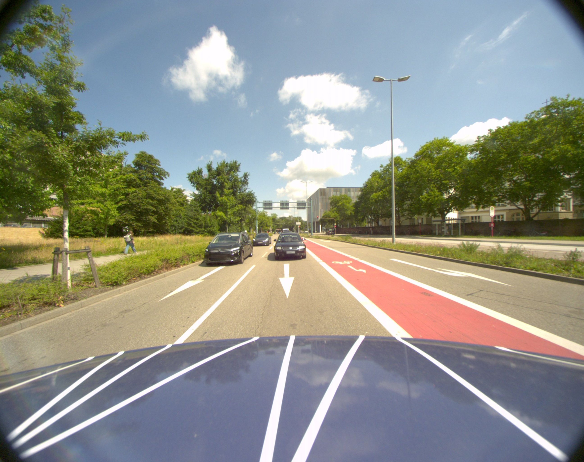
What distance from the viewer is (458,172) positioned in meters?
30.2

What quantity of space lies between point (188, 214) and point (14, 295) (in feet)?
122

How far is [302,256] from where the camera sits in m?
11.4

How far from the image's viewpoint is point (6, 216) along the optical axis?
909cm

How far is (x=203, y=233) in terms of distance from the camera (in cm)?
3850

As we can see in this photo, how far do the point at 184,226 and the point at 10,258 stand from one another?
3175 cm

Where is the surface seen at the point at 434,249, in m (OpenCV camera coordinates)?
(7.28, 0.81, 10.54)

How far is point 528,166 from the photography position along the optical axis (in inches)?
1235

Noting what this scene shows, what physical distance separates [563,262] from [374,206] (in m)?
52.0

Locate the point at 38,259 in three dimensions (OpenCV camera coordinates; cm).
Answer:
(-1198, 124, 967)

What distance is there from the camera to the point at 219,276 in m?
7.94

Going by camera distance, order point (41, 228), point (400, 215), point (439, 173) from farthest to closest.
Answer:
point (400, 215) → point (439, 173) → point (41, 228)

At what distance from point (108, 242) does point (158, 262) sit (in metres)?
12.9

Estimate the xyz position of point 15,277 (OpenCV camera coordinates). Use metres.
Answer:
(-10.05, 1.60, 7.43)

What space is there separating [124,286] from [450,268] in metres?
11.1

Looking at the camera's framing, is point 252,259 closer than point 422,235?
Yes

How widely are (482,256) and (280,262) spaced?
28.2ft

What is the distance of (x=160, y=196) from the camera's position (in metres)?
24.4

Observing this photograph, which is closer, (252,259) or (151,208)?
(252,259)

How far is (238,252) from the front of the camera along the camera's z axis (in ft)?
32.9

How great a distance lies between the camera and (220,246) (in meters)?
9.90

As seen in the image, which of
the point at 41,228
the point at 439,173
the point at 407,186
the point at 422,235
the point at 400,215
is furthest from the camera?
the point at 400,215

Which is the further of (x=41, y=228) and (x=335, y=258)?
(x=41, y=228)
